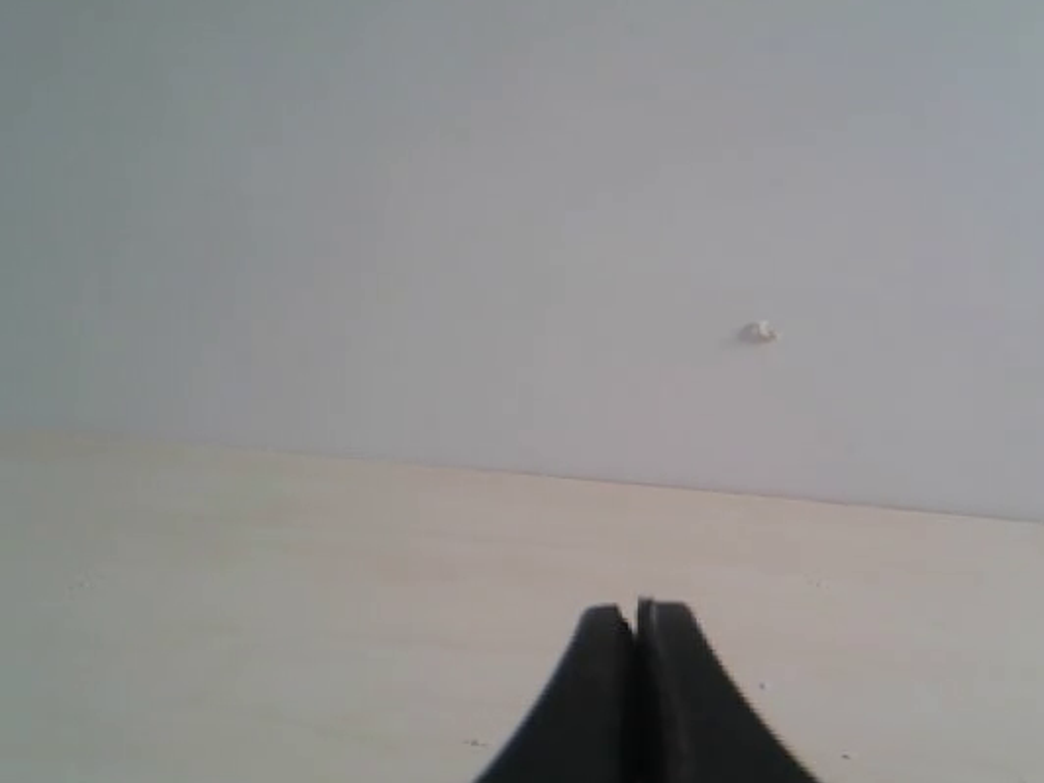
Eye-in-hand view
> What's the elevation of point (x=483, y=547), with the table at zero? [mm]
0 mm
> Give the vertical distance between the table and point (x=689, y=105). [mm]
267 mm
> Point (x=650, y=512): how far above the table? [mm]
0 mm
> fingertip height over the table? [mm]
233 mm
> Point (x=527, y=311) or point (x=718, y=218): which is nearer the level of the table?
point (x=527, y=311)
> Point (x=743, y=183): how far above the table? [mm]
224 mm
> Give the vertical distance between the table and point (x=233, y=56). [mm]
259 mm
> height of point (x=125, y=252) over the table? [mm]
134 mm
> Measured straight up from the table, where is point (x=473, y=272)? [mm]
147 mm
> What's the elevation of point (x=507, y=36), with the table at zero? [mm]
291 mm
